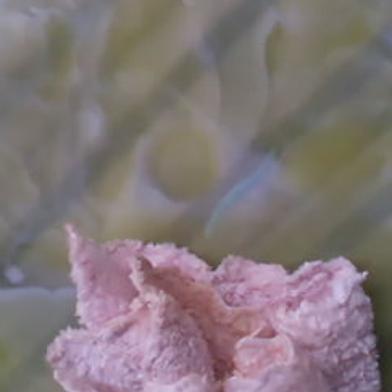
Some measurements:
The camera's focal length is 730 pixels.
**i need the depth for the cloth @ (220, 331)
a. 21 cm
b. 45 cm**
a. 21 cm

**Find the distance between the point at (168, 99) and the camera.
a. 38 cm
b. 25 cm
c. 55 cm**
b. 25 cm

**How far away from the viewer does the point at (52, 13) sit?
a. 42 cm
b. 16 cm
c. 26 cm**
c. 26 cm

**Please tell me the depth of the point at (309, 26) as seen from the camera.
a. 12 cm
b. 24 cm
c. 6 cm
d. 3 cm**
b. 24 cm

**distance camera the point at (276, 26)
a. 14 cm
b. 43 cm
c. 24 cm**
c. 24 cm

